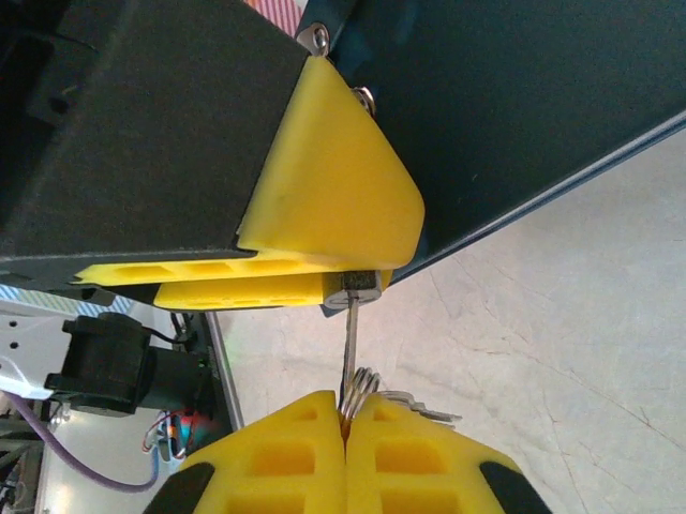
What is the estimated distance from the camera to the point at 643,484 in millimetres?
177

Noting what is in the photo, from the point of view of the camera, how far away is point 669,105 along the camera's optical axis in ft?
0.184

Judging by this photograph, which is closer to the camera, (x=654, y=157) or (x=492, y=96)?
(x=492, y=96)

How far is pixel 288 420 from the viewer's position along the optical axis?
78 millimetres

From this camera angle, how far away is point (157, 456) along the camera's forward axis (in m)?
0.473

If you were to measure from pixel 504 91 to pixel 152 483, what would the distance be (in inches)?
18.72

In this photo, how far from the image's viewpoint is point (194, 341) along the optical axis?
0.497 m

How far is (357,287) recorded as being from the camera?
0.088m

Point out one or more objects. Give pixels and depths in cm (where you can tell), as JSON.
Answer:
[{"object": "key ring", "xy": [364, 386]}, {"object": "padlock", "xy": [361, 289], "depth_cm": 8.9}, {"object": "spare key", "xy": [423, 407]}]

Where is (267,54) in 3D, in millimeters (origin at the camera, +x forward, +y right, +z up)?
(66, -11, 32)

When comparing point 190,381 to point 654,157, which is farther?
point 190,381

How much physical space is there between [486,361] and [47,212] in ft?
0.771

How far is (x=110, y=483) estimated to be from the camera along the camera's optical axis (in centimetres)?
36.6

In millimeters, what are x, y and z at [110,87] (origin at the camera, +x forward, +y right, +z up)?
(62, -34, 25)

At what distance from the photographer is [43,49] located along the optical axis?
69 millimetres

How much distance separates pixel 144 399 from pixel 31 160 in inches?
15.69

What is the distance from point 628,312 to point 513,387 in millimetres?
68
